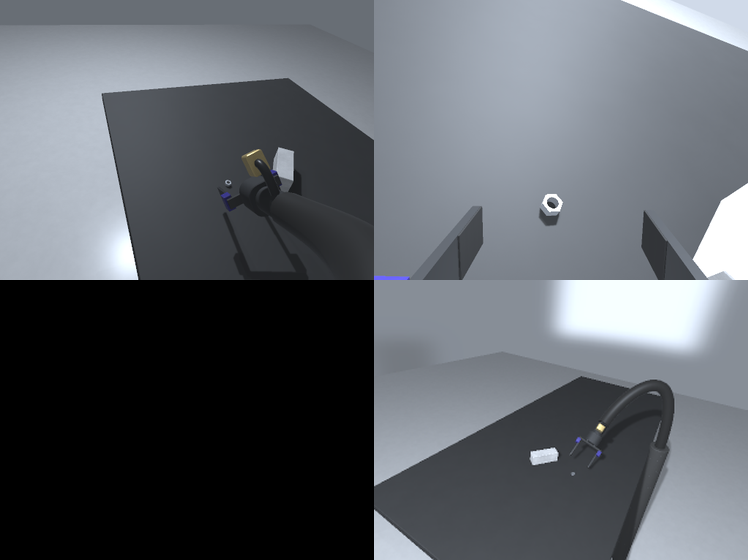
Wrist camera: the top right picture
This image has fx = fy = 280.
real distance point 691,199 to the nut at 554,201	130 mm
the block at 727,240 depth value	181 mm
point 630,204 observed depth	218 mm
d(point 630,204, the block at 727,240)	68 mm
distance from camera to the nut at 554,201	194 mm
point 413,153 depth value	186 mm
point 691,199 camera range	244 mm
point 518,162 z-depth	209 mm
